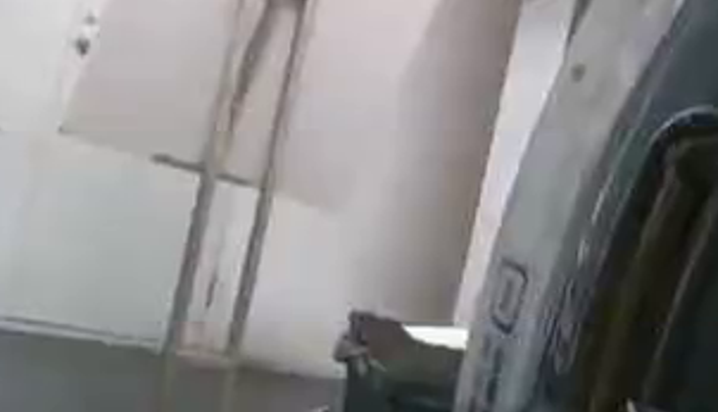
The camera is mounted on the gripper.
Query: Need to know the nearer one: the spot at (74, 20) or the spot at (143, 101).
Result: the spot at (143, 101)
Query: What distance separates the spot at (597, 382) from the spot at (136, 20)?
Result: 1.19 meters
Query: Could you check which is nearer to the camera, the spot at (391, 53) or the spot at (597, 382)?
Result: the spot at (597, 382)
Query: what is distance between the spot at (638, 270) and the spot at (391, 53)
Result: 1.35 meters
